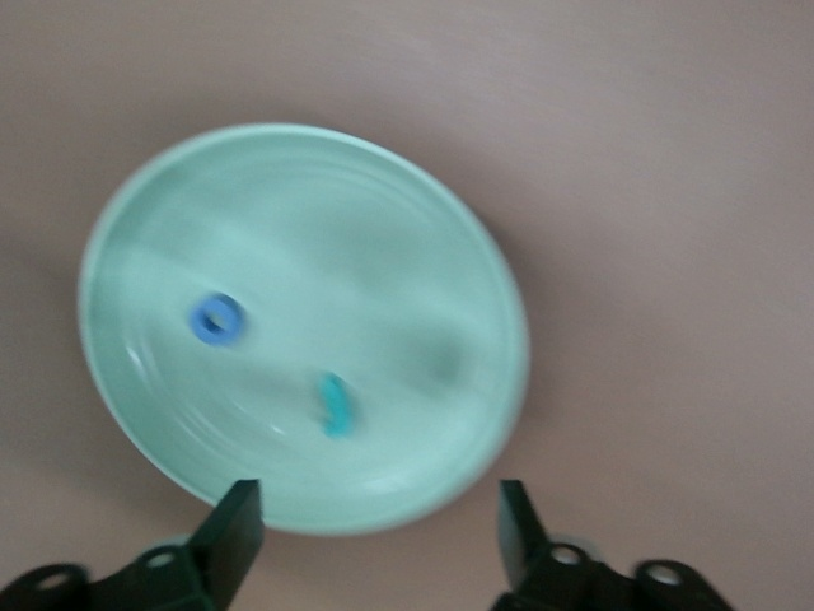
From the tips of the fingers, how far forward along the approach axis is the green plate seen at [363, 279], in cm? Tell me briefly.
Roughly 7.4 centimeters ahead of the tips.
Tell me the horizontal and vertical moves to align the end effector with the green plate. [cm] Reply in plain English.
Needs 1.2 centimeters left and 7.1 centimeters up to point at the green plate.
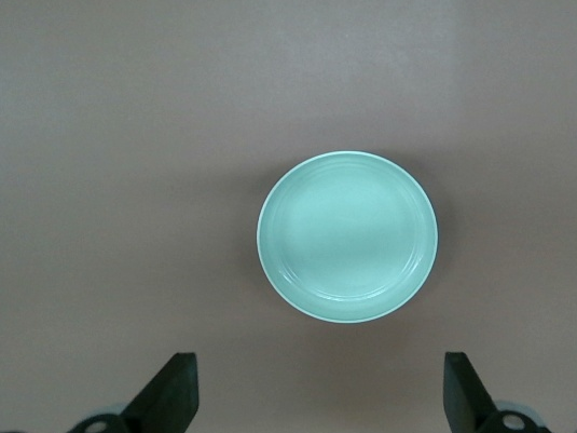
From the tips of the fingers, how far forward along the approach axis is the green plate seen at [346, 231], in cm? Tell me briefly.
Roughly 31.6 centimeters ahead of the tips.
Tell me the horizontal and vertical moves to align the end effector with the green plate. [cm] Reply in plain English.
Needs 0.8 centimeters right and 0.2 centimeters up to point at the green plate.
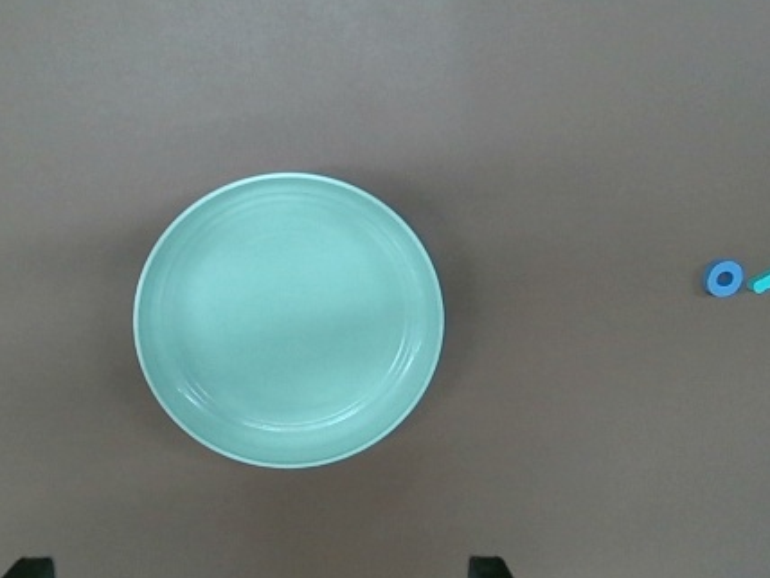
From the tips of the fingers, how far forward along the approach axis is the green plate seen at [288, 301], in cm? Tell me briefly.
Roughly 30.5 centimeters ahead of the tips.
